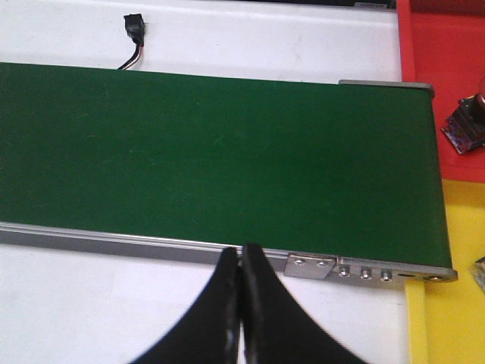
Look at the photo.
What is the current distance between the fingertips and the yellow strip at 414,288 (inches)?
8.6 inches
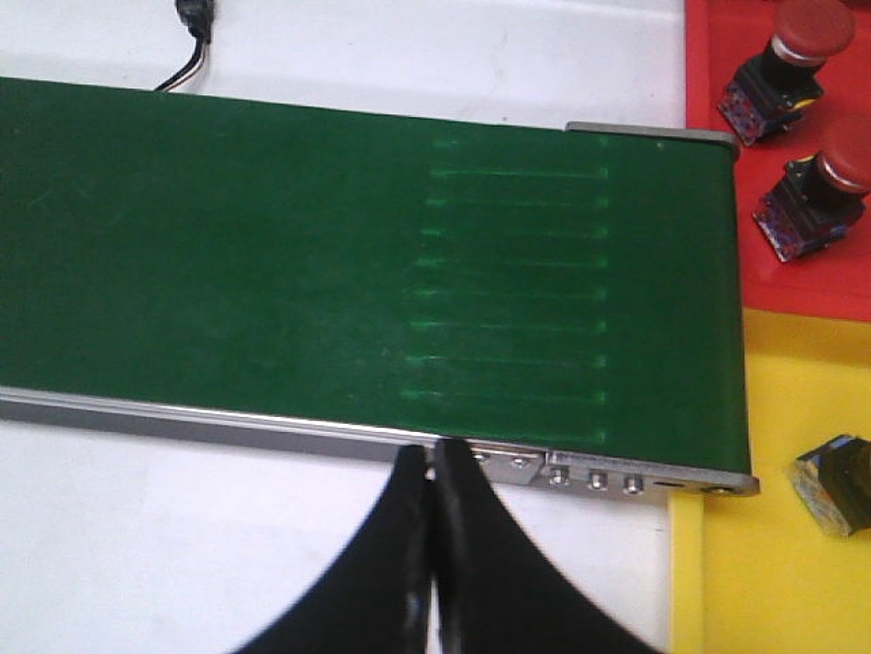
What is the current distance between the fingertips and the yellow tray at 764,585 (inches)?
9.7 inches
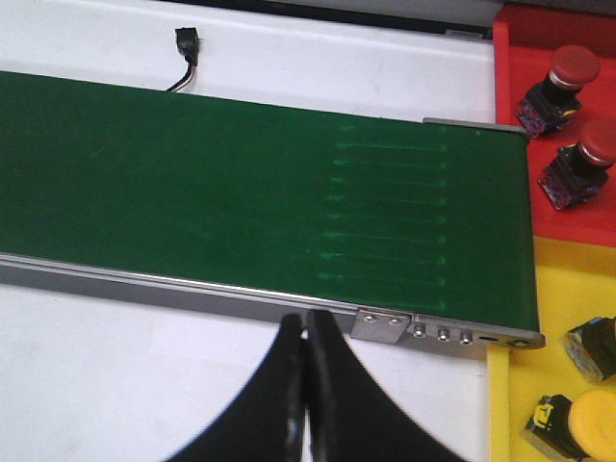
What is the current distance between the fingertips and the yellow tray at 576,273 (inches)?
13.0 inches
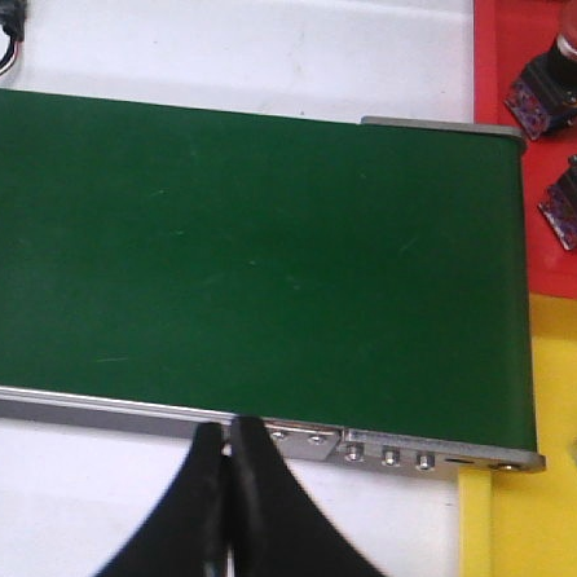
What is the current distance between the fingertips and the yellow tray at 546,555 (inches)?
9.7 inches
